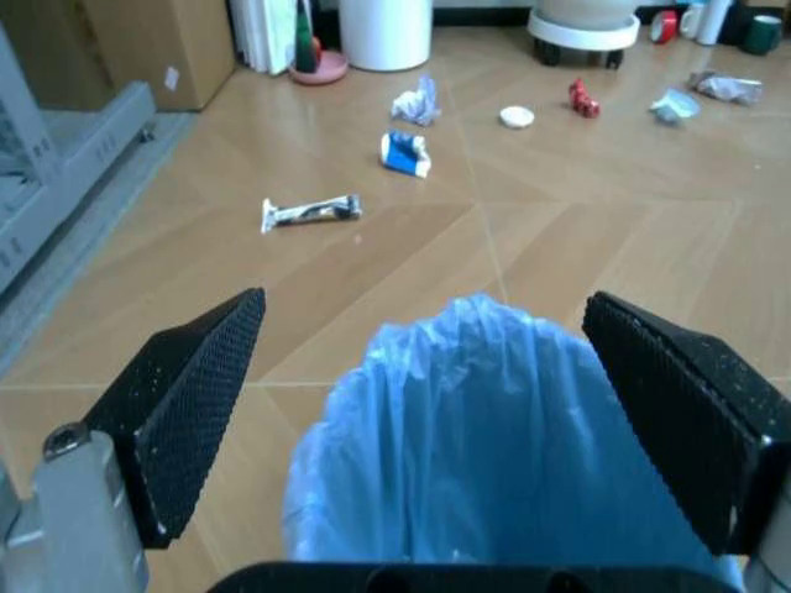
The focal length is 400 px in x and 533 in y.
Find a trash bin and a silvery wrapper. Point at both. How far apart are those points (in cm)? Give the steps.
Trash bin: at (386, 33), depth: about 138.6 cm
Silvery wrapper: at (710, 83), depth: about 128.0 cm
Difference across the image: about 105.9 cm
Depth difference = 138.6 - 128.0 = 10.6 cm
Distance = sqrt(difference across the image^2 + depth difference^2) = sqrt(105.9^2 + 10.6^2) = 106.4 cm
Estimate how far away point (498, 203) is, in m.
0.894
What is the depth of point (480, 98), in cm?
129.5
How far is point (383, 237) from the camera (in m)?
0.812
